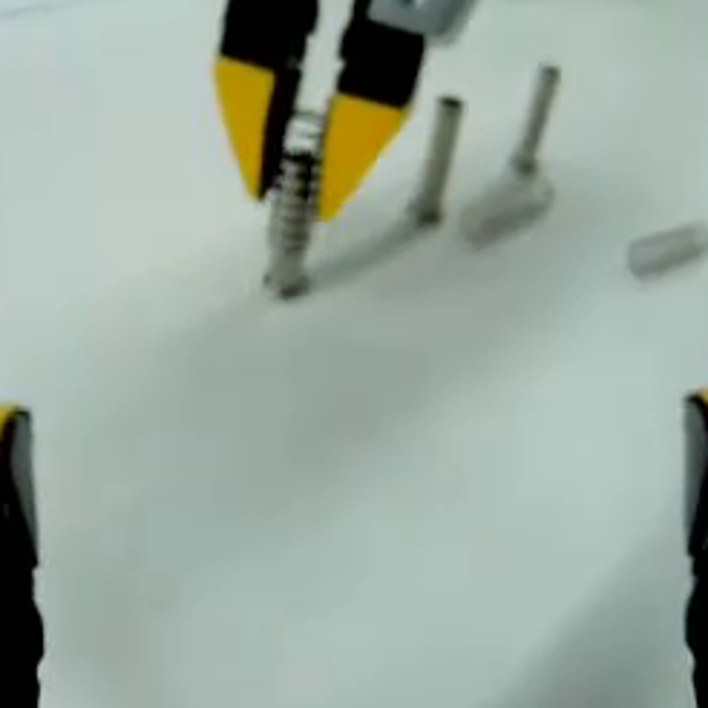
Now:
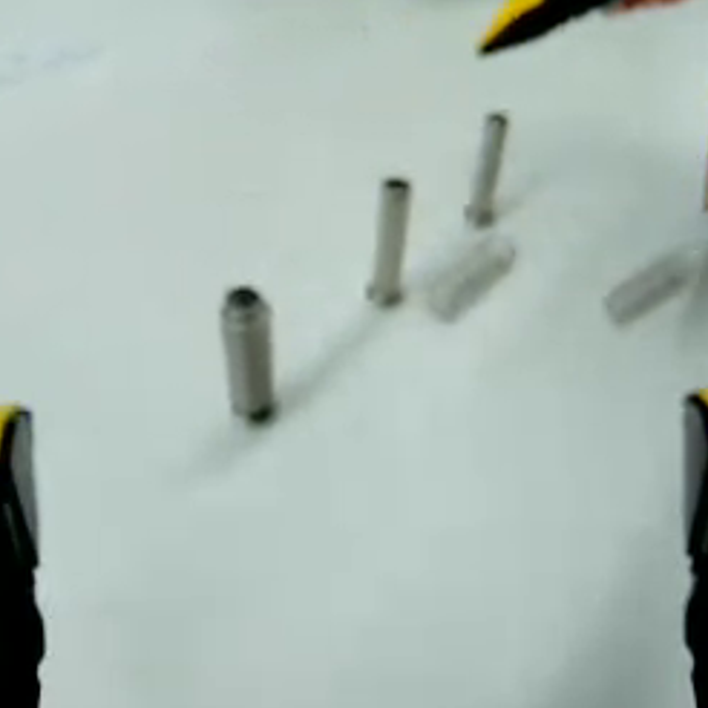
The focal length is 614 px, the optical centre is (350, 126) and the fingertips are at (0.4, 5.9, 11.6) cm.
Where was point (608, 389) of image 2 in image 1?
[625, 341]
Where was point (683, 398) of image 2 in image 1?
[685, 397]
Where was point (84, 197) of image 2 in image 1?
[150, 105]
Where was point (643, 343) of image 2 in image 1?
[661, 300]
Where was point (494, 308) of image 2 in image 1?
[524, 244]
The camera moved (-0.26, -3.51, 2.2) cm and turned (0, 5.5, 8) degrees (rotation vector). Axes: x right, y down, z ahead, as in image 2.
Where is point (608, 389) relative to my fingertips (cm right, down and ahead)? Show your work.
Match in image 1: (625, 341)
Lens distortion: too large to triangulate
Depth by eye ~ 20.7 cm
Right of the camera ~ 10.0 cm
Down from the camera ~ 10.2 cm
From the fingertips = (right, down, depth) - fingertips = (10.0, 10.2, 20.7) - (0.4, 5.9, 11.6) = (9.6, 4.3, 9.1) cm
Would the fingertips close on that exact spot? no
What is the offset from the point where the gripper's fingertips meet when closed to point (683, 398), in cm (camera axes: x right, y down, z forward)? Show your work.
Match in image 1: (685, 397)
Lens distortion: too large to triangulate
Depth by eye ~ 20.0 cm
Right of the camera ~ 13.2 cm
Down from the camera ~ 10.8 cm
From the fingertips = (right, down, depth) - fingertips = (13.2, 10.8, 20.0) - (0.4, 5.9, 11.6) = (12.8, 4.9, 8.4) cm
Would the fingertips close on that exact spot? no
